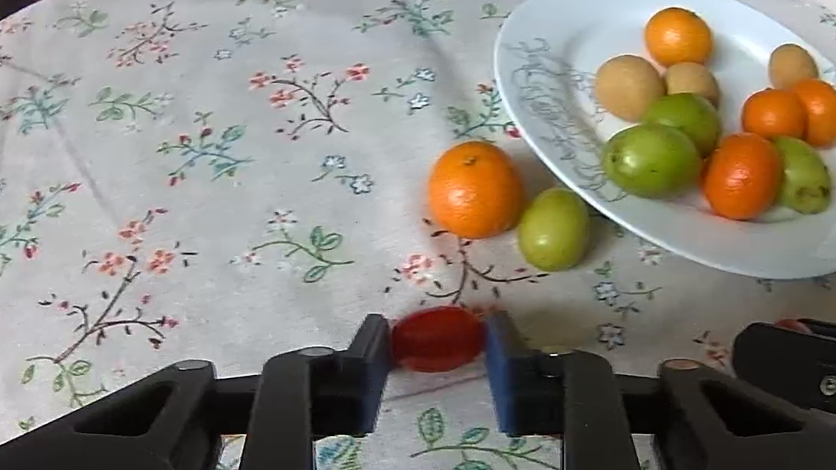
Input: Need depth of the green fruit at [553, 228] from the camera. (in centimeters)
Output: Around 18.3cm.
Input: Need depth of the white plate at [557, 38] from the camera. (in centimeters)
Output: Around 26.5cm.
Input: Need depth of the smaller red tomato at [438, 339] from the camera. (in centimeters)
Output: Around 15.8cm.
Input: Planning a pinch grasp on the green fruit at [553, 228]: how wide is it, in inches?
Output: Around 0.9in.
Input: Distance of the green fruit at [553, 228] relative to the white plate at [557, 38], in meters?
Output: Around 0.120m.
